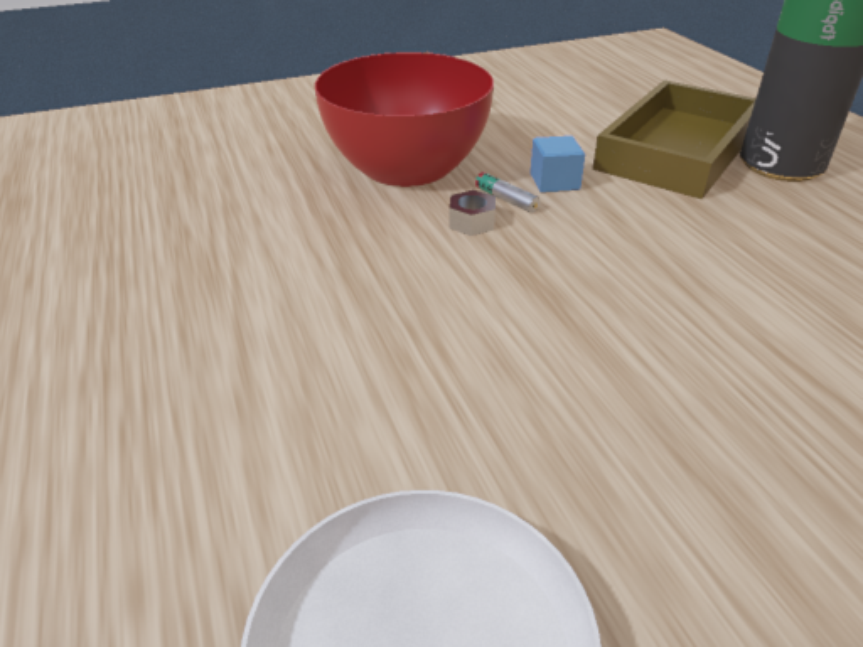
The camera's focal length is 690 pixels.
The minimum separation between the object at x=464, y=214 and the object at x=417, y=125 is 25 mm.
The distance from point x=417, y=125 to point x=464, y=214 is 56 mm.
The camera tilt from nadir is 51°.
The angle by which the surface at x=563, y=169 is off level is 90°.
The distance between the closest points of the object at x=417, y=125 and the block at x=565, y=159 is 31 mm.
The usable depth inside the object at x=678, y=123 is 19 mm.
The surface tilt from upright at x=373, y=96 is 20°.
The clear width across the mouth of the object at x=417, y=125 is 107 mm.
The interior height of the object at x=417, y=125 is 54 mm.
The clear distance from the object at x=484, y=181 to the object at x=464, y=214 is 15 mm.
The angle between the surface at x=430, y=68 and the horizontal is 85°.
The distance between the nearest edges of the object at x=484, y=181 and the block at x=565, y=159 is 15 mm.
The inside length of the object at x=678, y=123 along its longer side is 108 mm.
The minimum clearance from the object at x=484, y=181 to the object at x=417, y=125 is 14 mm.
